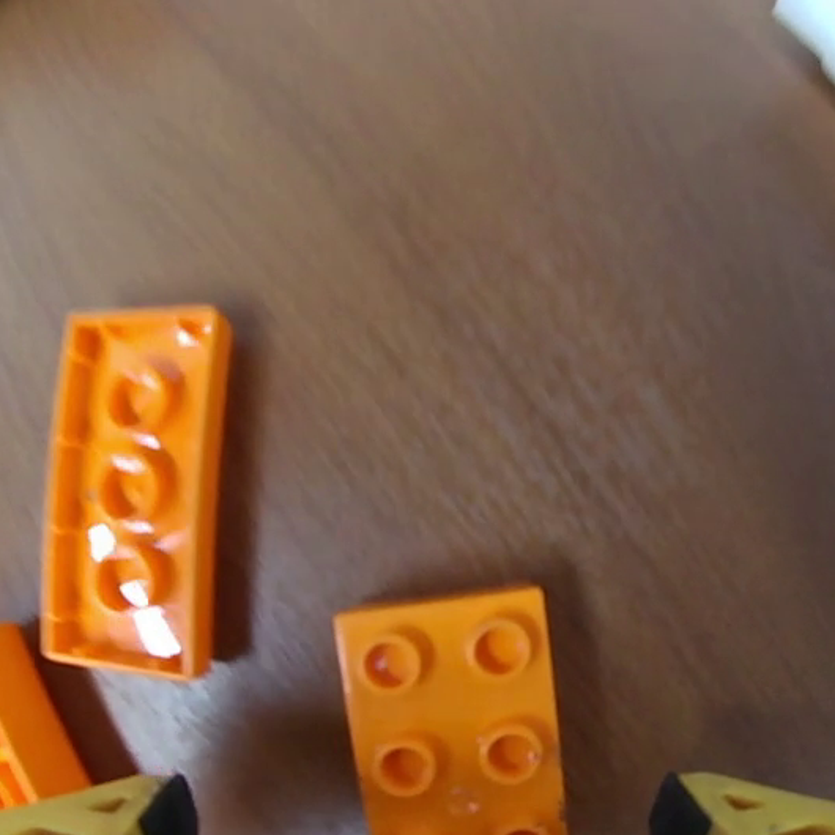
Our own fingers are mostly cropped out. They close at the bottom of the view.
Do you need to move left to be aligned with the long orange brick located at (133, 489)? yes
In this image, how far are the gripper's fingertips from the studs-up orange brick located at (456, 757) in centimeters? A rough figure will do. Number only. 1
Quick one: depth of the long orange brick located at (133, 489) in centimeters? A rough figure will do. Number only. 11
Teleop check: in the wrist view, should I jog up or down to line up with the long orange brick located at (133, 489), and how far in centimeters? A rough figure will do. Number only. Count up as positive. 3
